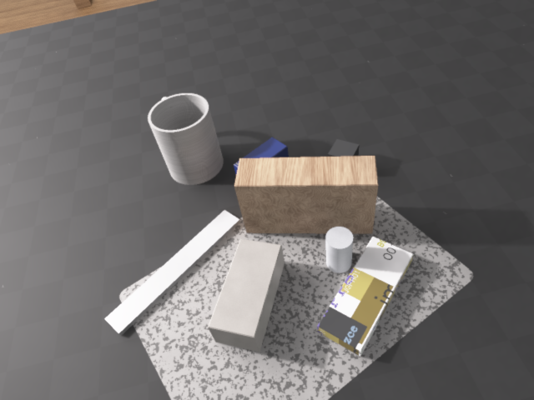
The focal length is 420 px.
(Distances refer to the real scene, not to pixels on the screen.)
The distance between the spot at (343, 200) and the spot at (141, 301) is 22.4 cm.
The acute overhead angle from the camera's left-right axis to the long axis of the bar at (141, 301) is 49 degrees.
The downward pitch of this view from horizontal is 49 degrees.
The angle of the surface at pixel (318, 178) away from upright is 90 degrees.
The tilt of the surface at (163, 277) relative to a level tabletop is 0 degrees.
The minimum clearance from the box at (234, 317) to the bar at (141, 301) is 3.6 cm.
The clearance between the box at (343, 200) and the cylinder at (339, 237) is 2.2 cm.
